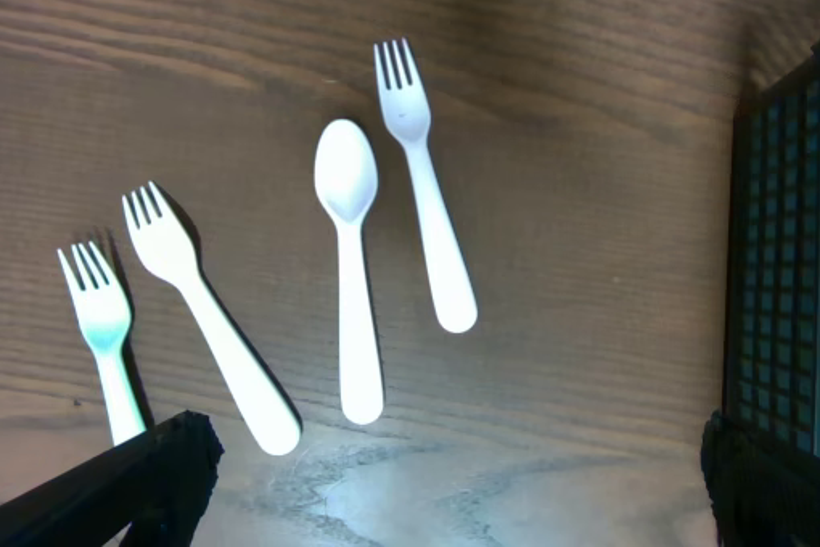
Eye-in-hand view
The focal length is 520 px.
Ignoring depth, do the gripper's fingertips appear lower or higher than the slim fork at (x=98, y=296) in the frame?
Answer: Lower.
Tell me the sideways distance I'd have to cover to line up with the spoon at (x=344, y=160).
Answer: 5.8 cm left.
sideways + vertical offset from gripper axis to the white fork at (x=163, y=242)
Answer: 15.1 cm left; 3.9 cm down.
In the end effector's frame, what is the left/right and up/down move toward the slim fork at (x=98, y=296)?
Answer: 18.4 cm left; 6.4 cm down.
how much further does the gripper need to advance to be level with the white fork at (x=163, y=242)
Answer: Approximately 17.5 cm.
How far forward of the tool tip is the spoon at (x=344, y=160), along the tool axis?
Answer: Approximately 20.1 cm.
